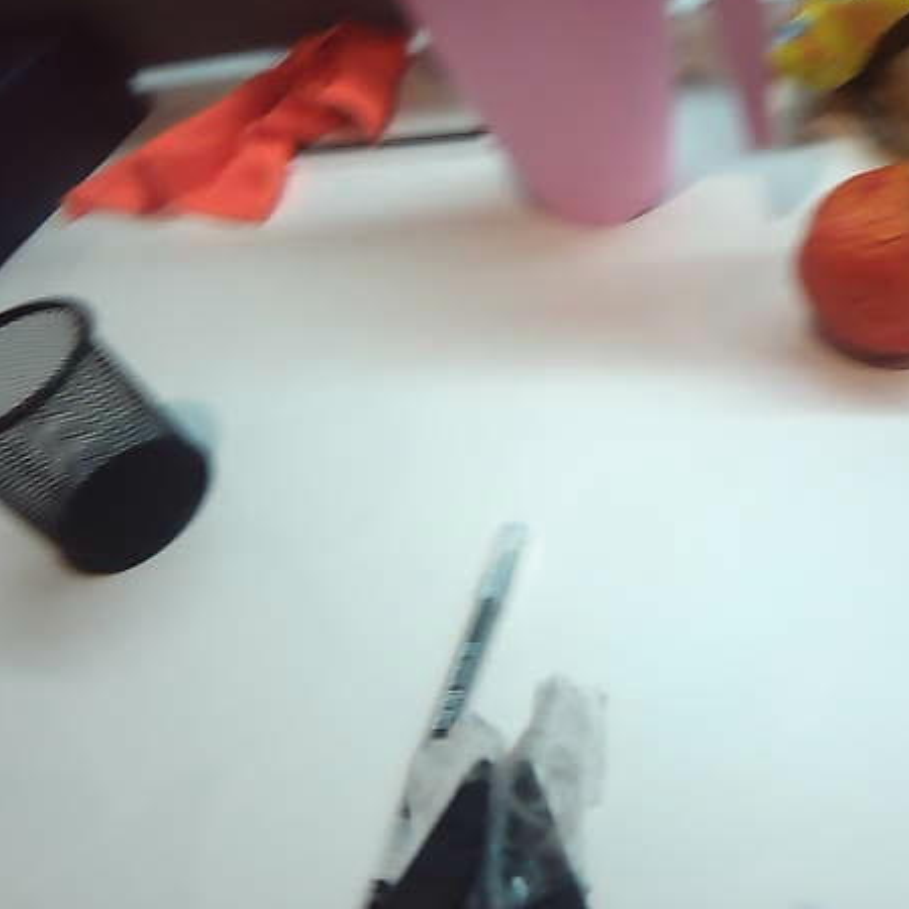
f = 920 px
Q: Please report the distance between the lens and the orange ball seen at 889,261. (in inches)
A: 13.3
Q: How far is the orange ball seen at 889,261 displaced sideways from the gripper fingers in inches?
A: right 4.5
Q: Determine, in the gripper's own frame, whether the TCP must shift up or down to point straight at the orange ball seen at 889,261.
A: down
